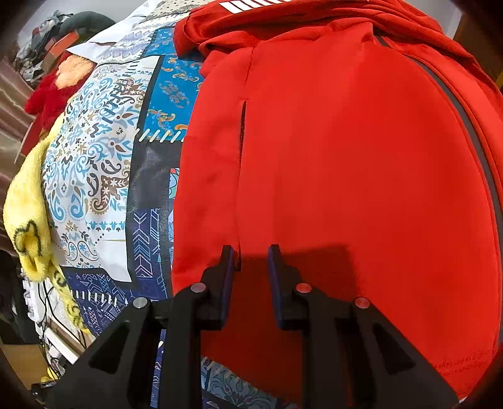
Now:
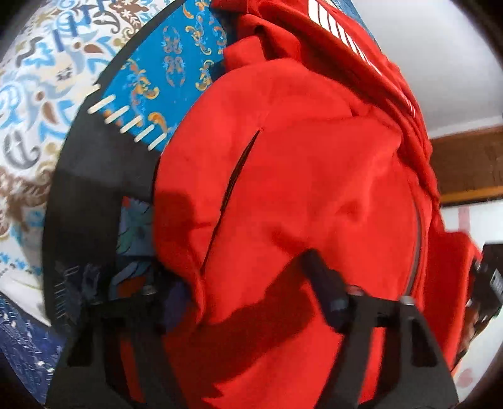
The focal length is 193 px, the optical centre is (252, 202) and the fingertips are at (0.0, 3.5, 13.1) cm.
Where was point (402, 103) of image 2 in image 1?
[349, 0]
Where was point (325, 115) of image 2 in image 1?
[287, 59]
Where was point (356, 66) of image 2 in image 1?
[292, 9]
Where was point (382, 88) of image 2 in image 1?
[324, 3]
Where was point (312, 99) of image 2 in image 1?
[269, 58]
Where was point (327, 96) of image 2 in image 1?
[280, 47]
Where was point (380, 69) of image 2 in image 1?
out of view
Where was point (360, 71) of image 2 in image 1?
[298, 9]
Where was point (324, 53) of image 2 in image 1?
[264, 22]
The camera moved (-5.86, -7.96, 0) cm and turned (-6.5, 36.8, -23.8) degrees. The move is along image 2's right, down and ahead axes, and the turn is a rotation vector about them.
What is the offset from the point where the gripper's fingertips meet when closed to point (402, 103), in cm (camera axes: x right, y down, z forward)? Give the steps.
Same point in image 1: (349, 0)
Lens distortion: too large to triangulate
Depth by eye: about 15.5 cm
Right of the camera: about 18.0 cm
Down from the camera: about -11.9 cm
Offset = (right, down, depth) - fingertips = (18.0, -11.9, 15.5) - (0.0, 3.5, 13.1) = (18.0, -15.4, 2.4) cm
Would the fingertips close on that exact spot? no
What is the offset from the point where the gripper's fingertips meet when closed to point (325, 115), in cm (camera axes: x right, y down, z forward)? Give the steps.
Same point in image 1: (287, 59)
Lens distortion: too large to triangulate
Depth by eye: about 13.9 cm
Right of the camera: about 6.0 cm
Down from the camera: about -7.1 cm
Offset = (right, down, depth) - fingertips = (6.0, -7.1, 13.9) - (0.0, 3.5, 13.1) = (6.0, -10.6, 0.8) cm
Would the fingertips close on that exact spot? no
